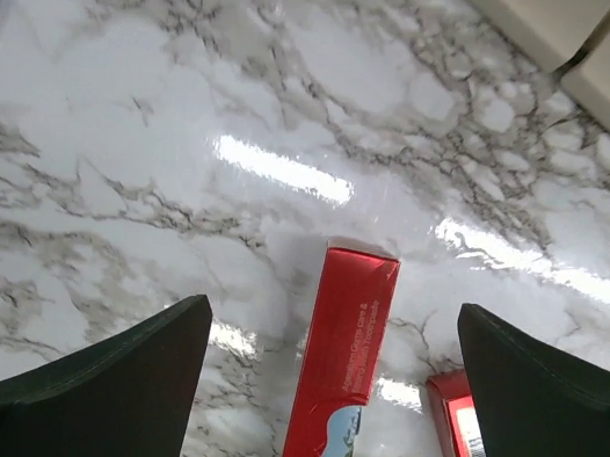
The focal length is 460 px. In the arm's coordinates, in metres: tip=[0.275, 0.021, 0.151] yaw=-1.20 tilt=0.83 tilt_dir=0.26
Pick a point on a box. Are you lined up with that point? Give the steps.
Box: pixel (361, 273)
Spot straight below the gripper: (317, 285)
Offset right in the picture: about 0.024 m
Offset up in the picture: about 0.006 m
Picture right, in the arm's axes = (cos(yaw), sin(yaw)) = (cos(-1.20), sin(-1.20)) = (0.362, -0.932)
Picture up, in the arm's axes = (-sin(yaw), cos(yaw)) = (0.932, 0.362)
Move = offset right * picture right + offset up * picture up = 0.024 * (0.362, -0.932) + 0.006 * (0.932, 0.362) = (0.014, -0.020) m
Goal = tip + move = (0.275, 0.021) + (0.014, -0.020) = (0.289, 0.001) m
Length of the move = sqrt(0.014^2 + (-0.020)^2) = 0.024 m
Lined up (within 0.02 m)? 0.024 >= 0.02, so no
